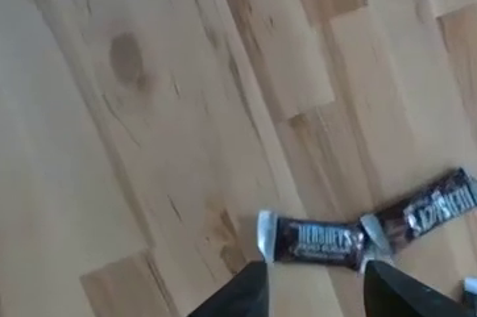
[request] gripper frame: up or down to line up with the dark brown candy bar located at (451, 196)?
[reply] Move down.
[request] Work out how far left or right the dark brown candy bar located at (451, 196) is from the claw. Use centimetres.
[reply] That's 9.8 cm to the right.
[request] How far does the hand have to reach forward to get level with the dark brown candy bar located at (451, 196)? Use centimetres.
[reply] 16.8 cm from the fingertips.
